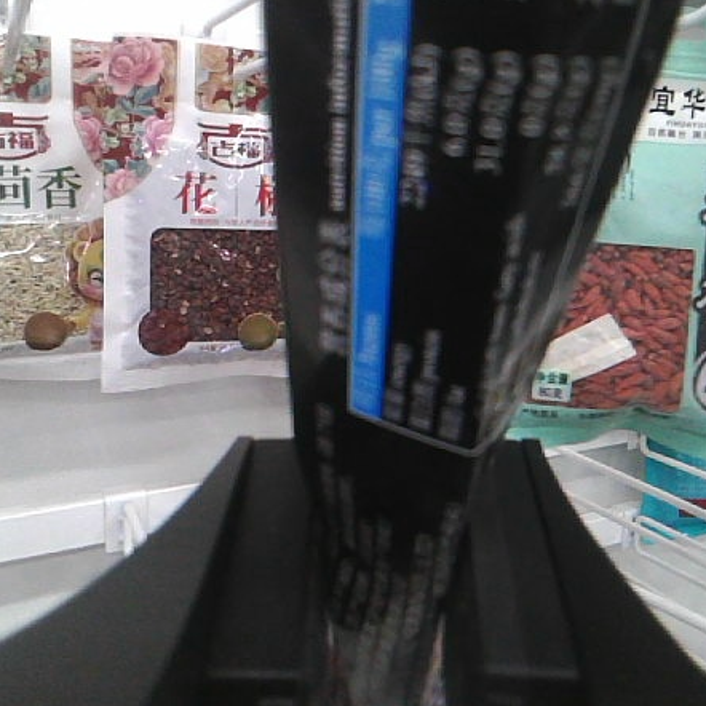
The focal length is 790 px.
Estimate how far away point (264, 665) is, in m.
0.077
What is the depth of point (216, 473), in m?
0.100
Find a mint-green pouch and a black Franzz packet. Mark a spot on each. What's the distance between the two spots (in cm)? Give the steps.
Mint-green pouch: pixel (686, 281), depth ~ 33.7 cm
Black Franzz packet: pixel (462, 85), depth ~ 5.4 cm
Difference across the image ~ 12.2 cm
Depth difference = 33.7 - 5.4 = 28.3 cm
Straight-line distance = sqrt(difference across the image**2 + depth difference**2) = sqrt(12.2**2 + 28.3**2) = 30.8 cm
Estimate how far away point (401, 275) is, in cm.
6.1
